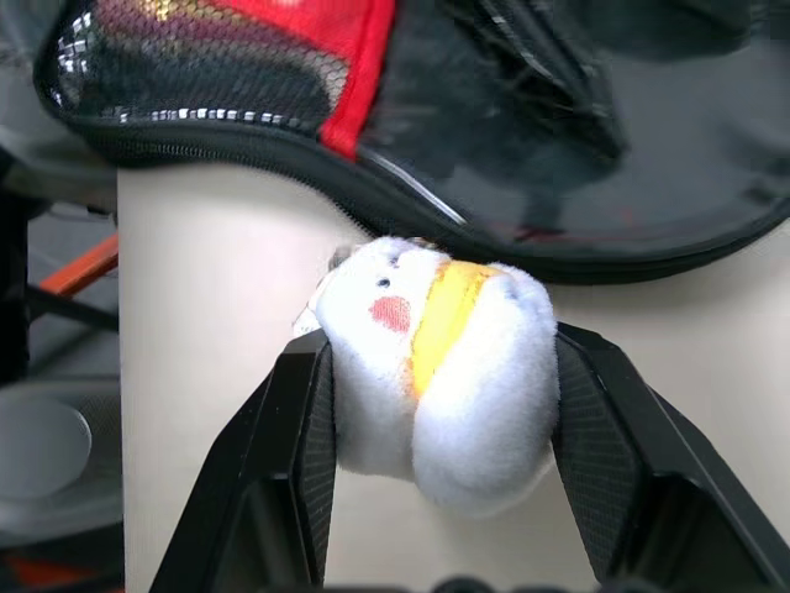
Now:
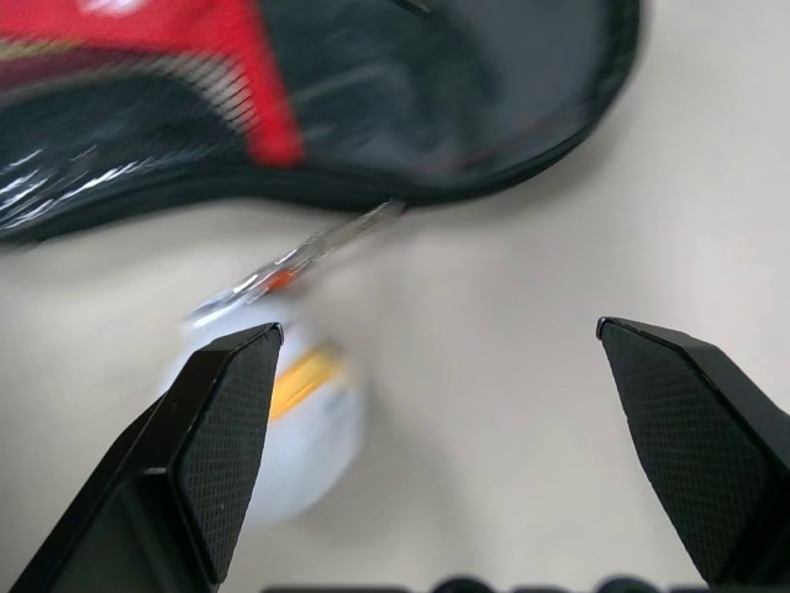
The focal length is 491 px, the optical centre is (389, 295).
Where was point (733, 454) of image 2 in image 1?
on the gripper
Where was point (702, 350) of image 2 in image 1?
on the gripper
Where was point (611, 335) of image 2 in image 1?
on the gripper
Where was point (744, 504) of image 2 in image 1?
on the gripper
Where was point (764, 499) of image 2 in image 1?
on the gripper
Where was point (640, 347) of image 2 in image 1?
on the gripper
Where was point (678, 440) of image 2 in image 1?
on the gripper
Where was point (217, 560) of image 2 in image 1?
on the gripper
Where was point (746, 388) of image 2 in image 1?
on the gripper
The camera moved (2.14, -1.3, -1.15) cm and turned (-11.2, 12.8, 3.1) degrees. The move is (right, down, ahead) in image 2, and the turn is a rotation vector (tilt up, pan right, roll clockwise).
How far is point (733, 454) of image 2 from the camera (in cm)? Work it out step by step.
In image 1: it moves with the camera, so can't triangulate
Depth by eye: about 6.4 cm
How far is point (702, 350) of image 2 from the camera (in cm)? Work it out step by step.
In image 1: it moves with the camera, so can't triangulate
Depth by eye: about 7.8 cm
